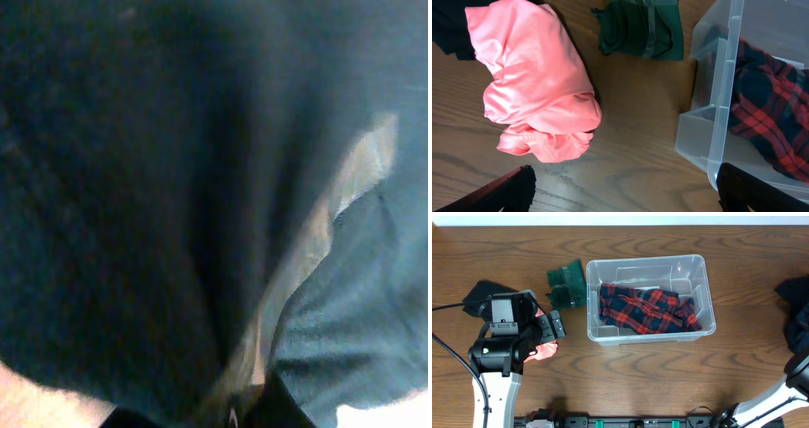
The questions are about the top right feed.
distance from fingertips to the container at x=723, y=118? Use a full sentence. Measured at the fingertips, my distance to the container at x=723, y=118 is 14.7 centimetres.
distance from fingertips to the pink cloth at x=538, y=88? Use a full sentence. Measured at the fingertips, my distance to the pink cloth at x=538, y=88 is 19.3 centimetres.
